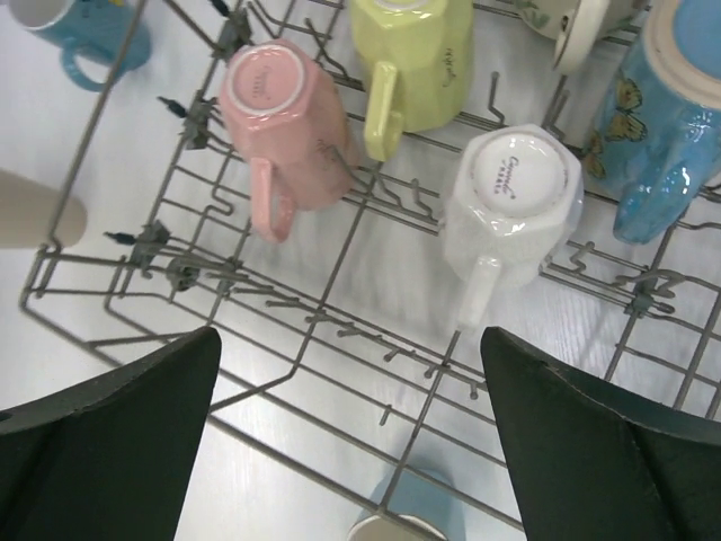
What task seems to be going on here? The gripper seems to be loading or unloading mugs on a dish rack.
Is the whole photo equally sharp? No, the edges look blurrier.
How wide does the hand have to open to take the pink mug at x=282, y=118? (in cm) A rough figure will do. about 8 centimetres
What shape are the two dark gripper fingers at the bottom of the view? They are broad and taper toward blunt, rounded tips.
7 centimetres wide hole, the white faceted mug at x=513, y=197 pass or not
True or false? false
